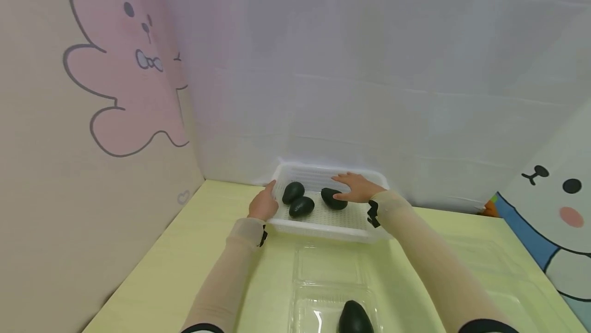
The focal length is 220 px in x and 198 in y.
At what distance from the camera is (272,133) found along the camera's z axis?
2.207ft

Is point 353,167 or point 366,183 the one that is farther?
point 353,167

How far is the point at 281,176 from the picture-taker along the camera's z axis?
2.273 feet

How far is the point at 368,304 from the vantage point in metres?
0.470

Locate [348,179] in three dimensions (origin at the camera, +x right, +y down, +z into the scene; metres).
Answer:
(0.135, 0.037, 0.572)

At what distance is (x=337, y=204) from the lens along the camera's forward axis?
674mm

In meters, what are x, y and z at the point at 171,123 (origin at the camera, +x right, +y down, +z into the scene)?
(-0.336, -0.128, 0.590)

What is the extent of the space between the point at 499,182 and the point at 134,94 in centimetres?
98.7

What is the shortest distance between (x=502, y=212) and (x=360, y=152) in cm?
49.4

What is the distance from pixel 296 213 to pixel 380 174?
0.927ft

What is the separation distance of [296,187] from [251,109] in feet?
0.967

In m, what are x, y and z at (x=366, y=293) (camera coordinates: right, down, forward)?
(0.156, 0.316, 0.495)

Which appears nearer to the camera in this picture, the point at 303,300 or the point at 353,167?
the point at 303,300

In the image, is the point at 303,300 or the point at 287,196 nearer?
the point at 303,300

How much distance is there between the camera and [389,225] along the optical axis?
42.8 centimetres

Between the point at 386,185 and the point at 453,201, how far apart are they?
0.239 metres

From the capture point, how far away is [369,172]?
2.190 feet

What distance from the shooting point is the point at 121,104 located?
17.17 inches

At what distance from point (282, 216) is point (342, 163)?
0.826ft

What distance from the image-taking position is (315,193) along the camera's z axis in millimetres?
706

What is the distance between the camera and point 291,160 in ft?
2.300
